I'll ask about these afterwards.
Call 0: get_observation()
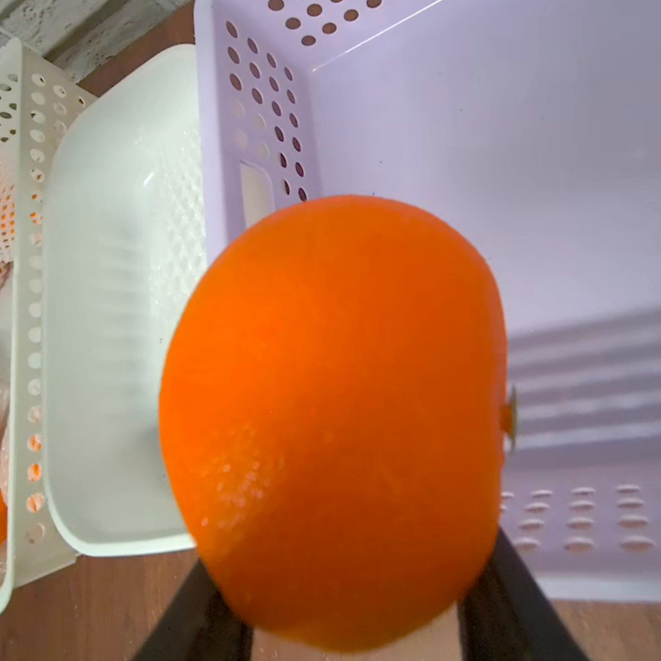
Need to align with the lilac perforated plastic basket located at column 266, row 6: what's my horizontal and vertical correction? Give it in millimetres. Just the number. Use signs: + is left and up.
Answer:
52, 94
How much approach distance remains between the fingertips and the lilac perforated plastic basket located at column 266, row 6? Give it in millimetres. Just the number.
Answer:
211
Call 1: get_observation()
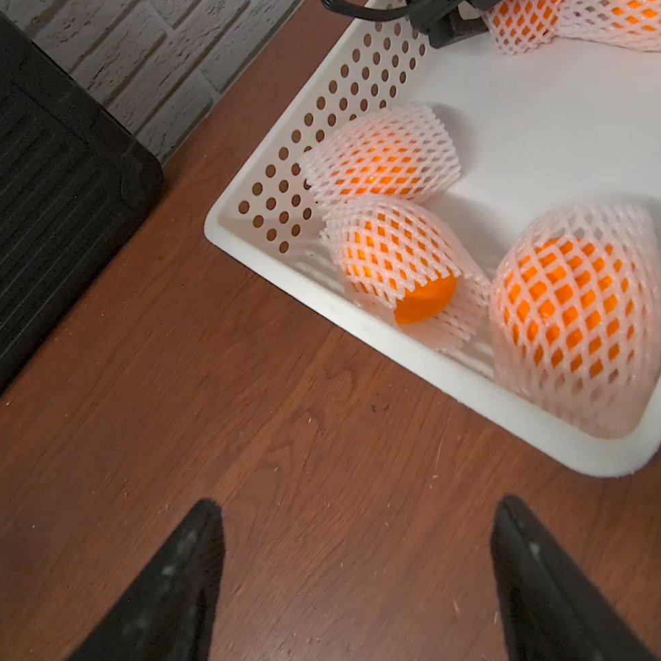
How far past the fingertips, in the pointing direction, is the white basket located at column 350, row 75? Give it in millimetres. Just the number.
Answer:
293
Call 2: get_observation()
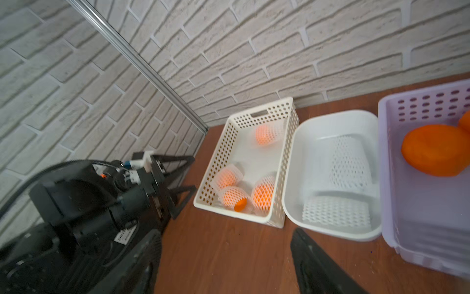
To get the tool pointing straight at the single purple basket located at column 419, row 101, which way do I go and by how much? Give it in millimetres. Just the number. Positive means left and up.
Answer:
-338, 21
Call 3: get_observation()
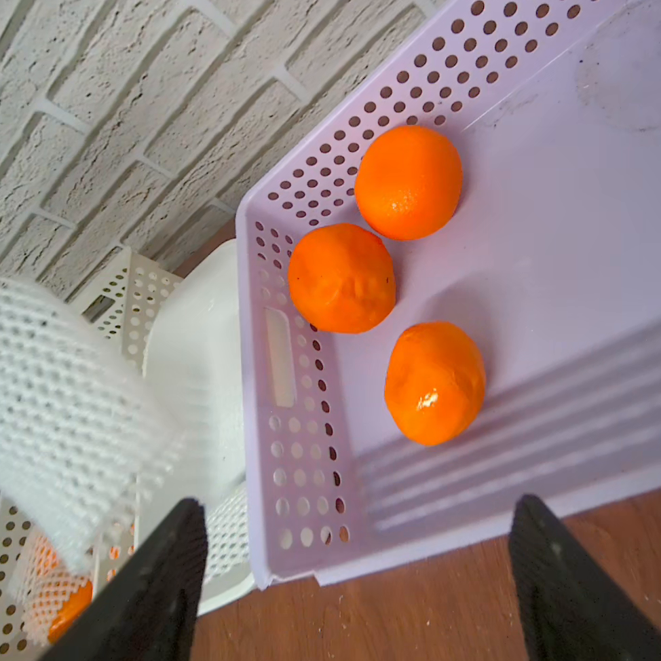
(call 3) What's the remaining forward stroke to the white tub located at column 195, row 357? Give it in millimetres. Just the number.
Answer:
294
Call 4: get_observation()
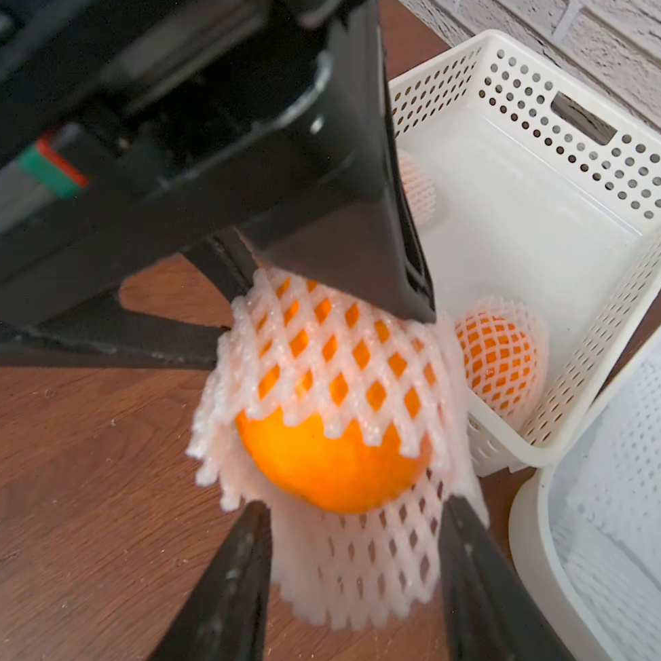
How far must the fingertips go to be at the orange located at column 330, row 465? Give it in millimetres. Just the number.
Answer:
13
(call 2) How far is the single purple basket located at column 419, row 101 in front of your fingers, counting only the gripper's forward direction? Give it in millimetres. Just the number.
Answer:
232
